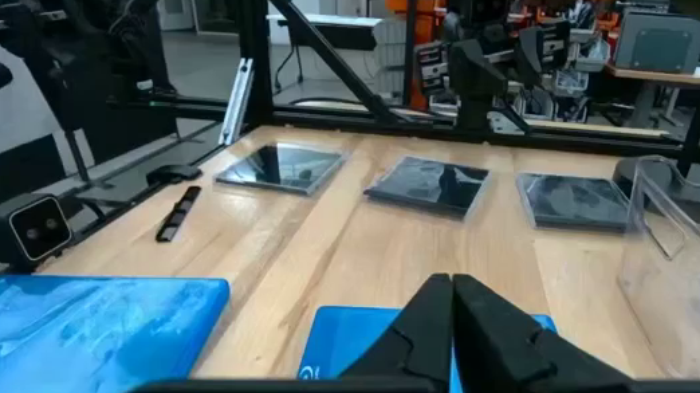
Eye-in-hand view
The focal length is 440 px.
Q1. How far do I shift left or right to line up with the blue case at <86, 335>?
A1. Roughly 0.210 m to the left for the blue case at <86, 335>.

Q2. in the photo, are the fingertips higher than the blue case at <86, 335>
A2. Yes.

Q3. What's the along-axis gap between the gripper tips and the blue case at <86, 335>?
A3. 0.128 m forward.

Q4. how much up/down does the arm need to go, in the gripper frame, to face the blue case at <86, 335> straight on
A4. The blue case at <86, 335> is 0.107 m down.

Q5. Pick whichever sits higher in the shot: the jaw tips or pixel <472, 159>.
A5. In the shot, pixel <472, 159> appears higher than the jaw tips.

